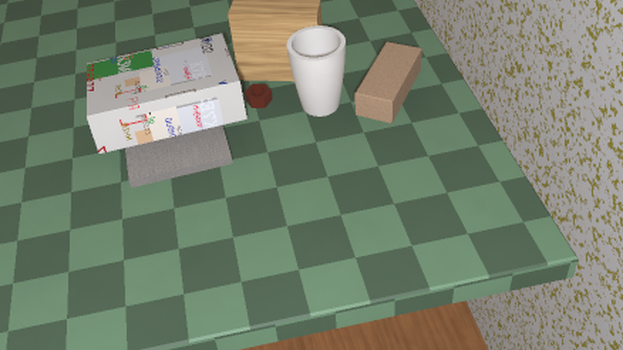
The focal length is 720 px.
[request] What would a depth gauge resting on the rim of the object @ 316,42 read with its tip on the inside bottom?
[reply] 7.7cm.
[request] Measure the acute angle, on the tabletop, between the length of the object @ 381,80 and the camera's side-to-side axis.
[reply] 66 degrees.
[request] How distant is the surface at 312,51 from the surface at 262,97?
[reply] 7.3cm.
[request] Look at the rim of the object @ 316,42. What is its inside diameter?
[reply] 5.0cm.
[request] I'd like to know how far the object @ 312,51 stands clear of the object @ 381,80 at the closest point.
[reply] 1.7cm.
